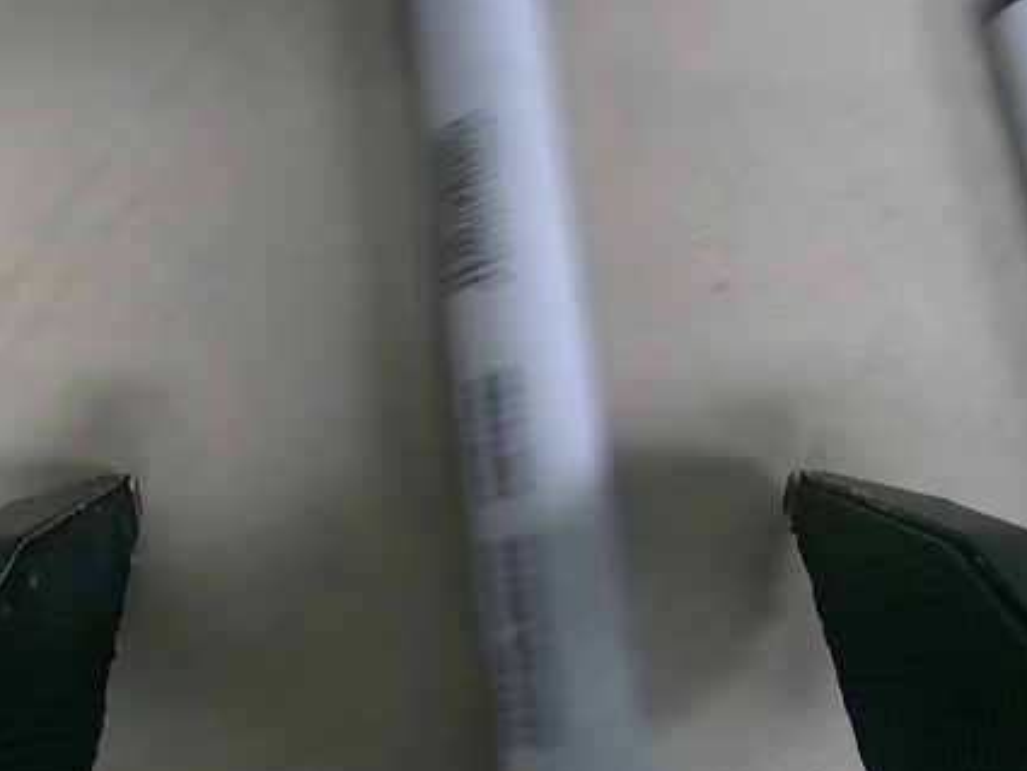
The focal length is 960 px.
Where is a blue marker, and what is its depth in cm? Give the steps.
Location: (515, 443)
Endpoints: (460, 461), (604, 443)
Apparent size = sqrt((604 - 460)^2 + (461 - 443)^2) = 145 px
Physical size ≈ 1.6 cm
Depth = focal length * physical size / apparent size = 960 * 1.6 / 145 = 10.6 cm
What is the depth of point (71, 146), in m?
0.12
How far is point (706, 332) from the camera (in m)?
0.11
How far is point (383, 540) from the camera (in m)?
0.10
